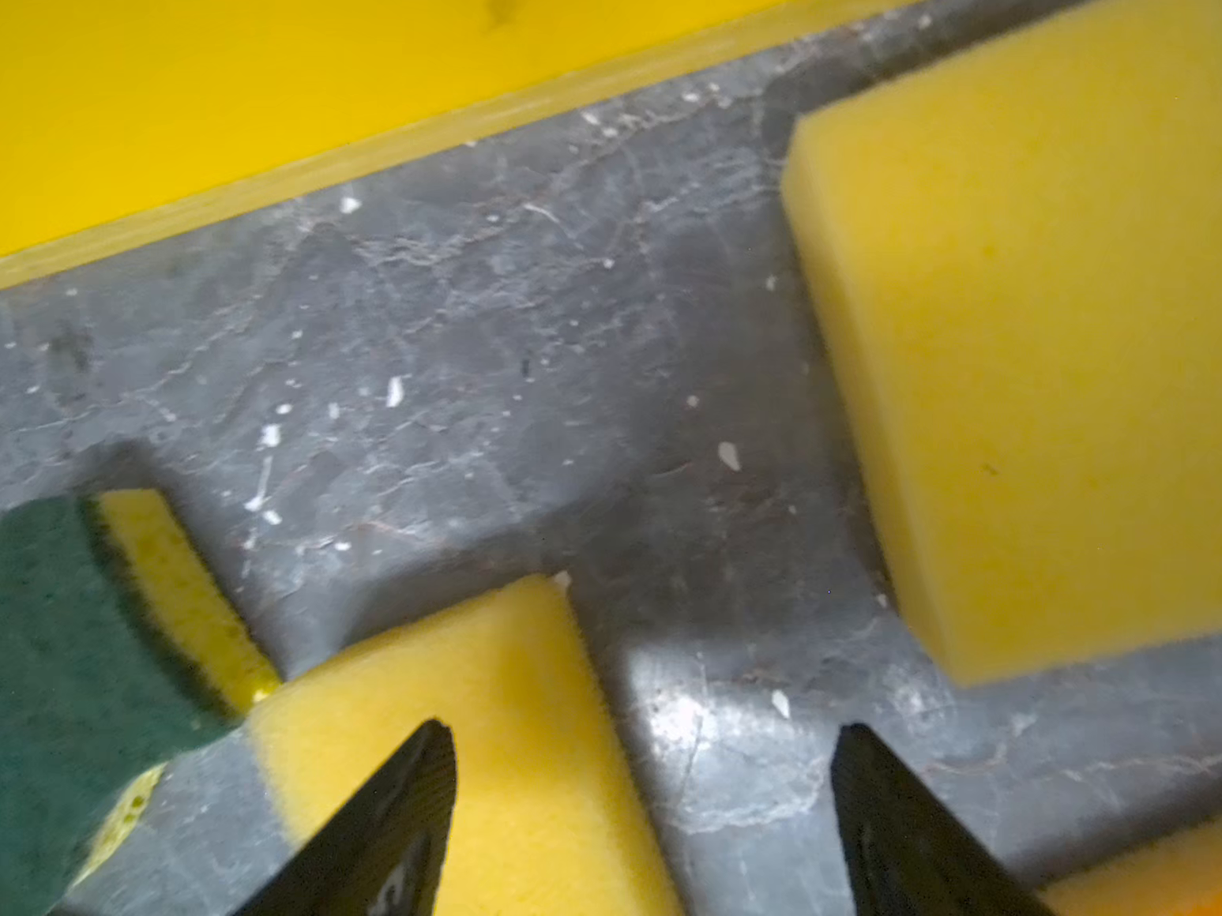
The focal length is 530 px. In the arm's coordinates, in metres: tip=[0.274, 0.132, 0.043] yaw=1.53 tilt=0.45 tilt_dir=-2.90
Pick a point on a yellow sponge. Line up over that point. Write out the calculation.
Yellow sponge: at (1051, 213)
Going straight down, the gripper lands at: (674, 660)
Error right in the image ≈ 0.069 m
Error up in the image ≈ 0.090 m
Image right, in the arm's axes = (cos(yaw), sin(yaw)) = (cos(1.53), sin(1.53)) = (0.041, 0.999)
Image up, in the arm's axes = (-sin(yaw), cos(yaw)) = (-0.999, 0.041)
Move = error right * image right + error up * image up = 0.069 * (0.041, 0.999) + 0.090 * (-0.999, 0.041) = (-0.087, 0.073) m
Goal = tip + move = (0.274, 0.132) + (-0.087, 0.073) = (0.187, 0.205) m
Distance to move = sqrt((-0.087)^2 + 0.073^2) = 0.114 m
Already lined up (within 0.02 m)? 0.114 >= 0.02, so no
